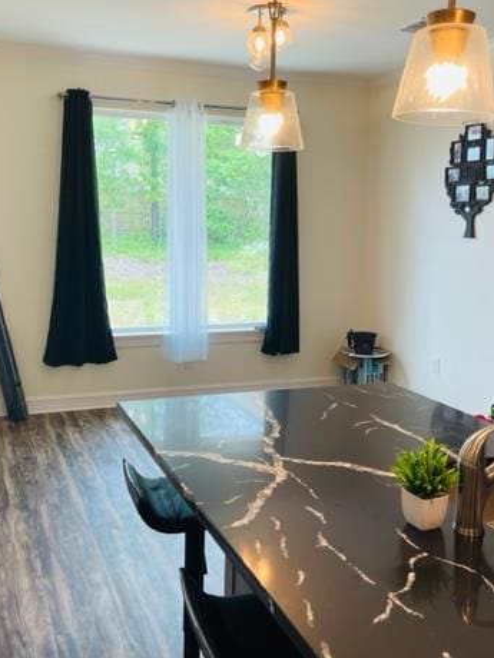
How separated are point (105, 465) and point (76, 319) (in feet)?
4.22

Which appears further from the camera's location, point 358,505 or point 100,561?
point 100,561

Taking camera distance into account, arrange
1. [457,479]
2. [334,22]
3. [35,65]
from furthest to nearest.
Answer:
[35,65] > [334,22] > [457,479]

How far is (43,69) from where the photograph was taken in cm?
467

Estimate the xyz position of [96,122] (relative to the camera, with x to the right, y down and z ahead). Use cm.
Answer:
(-111, -153, 490)

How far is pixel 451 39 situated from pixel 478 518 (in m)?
0.91

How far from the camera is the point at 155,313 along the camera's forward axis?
5.32 metres

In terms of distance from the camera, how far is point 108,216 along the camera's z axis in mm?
5035

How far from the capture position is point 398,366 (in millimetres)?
5533

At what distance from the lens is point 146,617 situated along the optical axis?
8.34 feet

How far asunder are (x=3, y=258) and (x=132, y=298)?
3.29 feet

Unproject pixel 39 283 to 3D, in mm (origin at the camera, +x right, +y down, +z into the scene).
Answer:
(-1507, -328, 4872)

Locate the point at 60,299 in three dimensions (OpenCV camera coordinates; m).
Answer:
(-1.33, -0.21, 4.81)

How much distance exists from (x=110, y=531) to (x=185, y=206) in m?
2.67

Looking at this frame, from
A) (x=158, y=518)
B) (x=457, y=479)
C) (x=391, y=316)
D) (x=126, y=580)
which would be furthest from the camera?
(x=391, y=316)

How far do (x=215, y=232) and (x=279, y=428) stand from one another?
3583 millimetres

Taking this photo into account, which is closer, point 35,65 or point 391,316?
point 35,65

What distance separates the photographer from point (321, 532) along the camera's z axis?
1.33m

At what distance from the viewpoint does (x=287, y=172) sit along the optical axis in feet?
17.5

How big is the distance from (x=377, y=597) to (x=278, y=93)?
144 cm

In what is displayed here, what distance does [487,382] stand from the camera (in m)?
4.57

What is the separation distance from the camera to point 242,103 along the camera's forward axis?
5.28 m
